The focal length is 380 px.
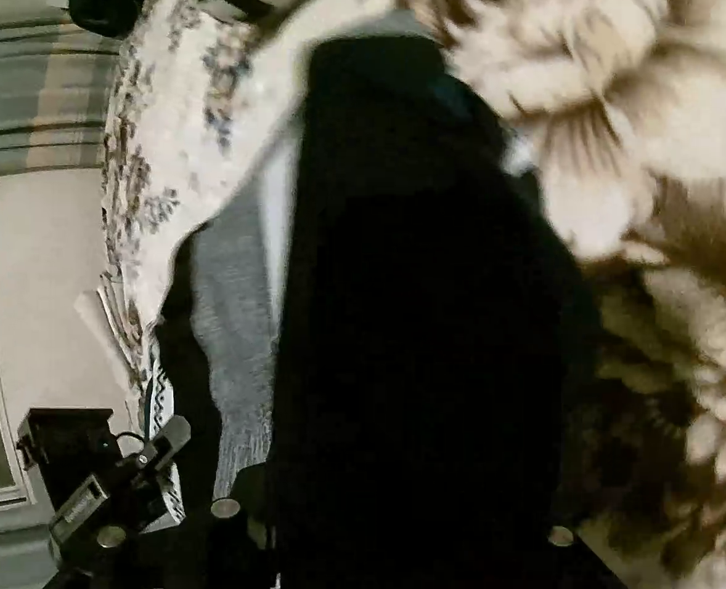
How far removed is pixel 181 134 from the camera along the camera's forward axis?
0.438 meters

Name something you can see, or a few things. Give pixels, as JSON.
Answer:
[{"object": "bedspread", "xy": [706, 229]}, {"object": "garment", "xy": [416, 321]}]

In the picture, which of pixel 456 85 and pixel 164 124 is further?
pixel 164 124

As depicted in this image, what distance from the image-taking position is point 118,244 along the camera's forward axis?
841 mm

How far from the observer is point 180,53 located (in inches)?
17.72

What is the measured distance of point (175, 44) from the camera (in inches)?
18.52

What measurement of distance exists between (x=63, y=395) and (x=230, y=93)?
1.337 m

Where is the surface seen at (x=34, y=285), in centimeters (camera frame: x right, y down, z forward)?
(-124.7, -8.0, 105.7)

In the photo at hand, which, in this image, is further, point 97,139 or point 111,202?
point 97,139

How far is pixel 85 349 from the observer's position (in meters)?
1.149

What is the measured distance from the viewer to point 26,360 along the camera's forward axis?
975 millimetres

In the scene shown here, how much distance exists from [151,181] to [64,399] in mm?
1056

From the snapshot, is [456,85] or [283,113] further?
[283,113]

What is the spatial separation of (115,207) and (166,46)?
1.684 ft

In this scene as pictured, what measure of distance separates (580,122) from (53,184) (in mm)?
1794

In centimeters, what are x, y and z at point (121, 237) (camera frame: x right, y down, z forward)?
(-58.4, -15.8, 79.1)

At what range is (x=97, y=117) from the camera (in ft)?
4.217

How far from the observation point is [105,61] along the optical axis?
1303 mm
